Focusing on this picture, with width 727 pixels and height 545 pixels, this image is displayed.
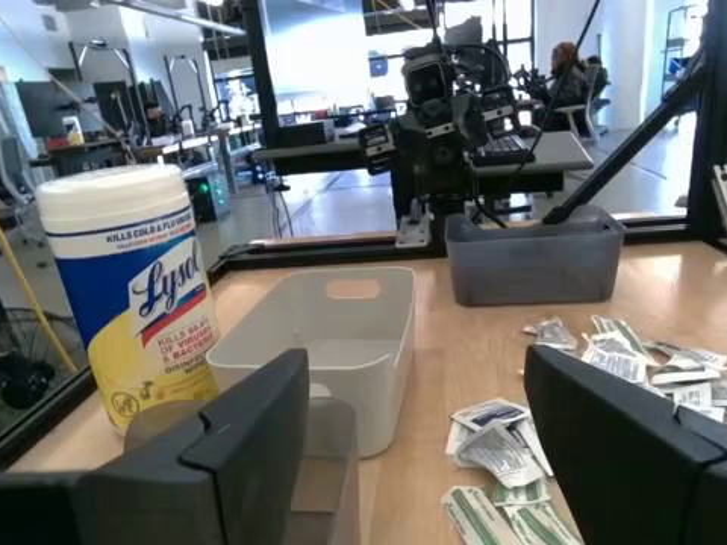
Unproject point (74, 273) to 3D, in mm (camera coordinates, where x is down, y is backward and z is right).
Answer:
(1, -350, -206)

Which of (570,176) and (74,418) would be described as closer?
(74,418)

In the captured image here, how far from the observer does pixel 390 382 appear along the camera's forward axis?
343 millimetres

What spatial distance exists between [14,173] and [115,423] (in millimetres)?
5033

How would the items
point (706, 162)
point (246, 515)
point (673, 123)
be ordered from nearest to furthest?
1. point (246, 515)
2. point (706, 162)
3. point (673, 123)

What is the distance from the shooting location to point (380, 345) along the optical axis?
505 mm

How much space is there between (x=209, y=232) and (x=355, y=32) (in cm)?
297.9

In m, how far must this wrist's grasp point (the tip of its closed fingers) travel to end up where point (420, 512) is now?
0.232

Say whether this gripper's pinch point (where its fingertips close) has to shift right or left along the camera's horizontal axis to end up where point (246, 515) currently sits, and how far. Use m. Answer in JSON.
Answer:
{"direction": "left", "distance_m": 0.028}

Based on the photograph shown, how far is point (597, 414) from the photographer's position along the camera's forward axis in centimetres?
7.8

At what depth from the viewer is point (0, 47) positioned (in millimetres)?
4478

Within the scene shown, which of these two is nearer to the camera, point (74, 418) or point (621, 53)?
point (74, 418)

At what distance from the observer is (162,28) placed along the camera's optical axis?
5110mm

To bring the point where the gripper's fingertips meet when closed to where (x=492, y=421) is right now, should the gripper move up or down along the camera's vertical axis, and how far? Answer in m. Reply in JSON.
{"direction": "down", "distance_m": 0.088}

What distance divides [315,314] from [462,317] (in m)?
0.166

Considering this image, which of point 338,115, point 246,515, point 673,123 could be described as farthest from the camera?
point 338,115

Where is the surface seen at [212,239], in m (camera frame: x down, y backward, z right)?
(-0.257, -3.885, -1.189)

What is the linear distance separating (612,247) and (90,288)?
19.44 inches

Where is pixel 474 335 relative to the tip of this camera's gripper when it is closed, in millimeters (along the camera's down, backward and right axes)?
(45, -401, 105)

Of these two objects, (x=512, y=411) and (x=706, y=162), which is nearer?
(x=512, y=411)

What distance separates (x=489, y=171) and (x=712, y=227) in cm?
38.7

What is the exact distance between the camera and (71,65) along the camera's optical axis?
5.021 metres

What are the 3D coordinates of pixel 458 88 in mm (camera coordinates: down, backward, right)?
(-226, -602, 116)

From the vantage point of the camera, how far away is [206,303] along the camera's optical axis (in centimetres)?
40.9

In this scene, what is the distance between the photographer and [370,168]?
0.588 metres

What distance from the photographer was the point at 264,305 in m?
0.458

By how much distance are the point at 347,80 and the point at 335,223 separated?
6.537ft
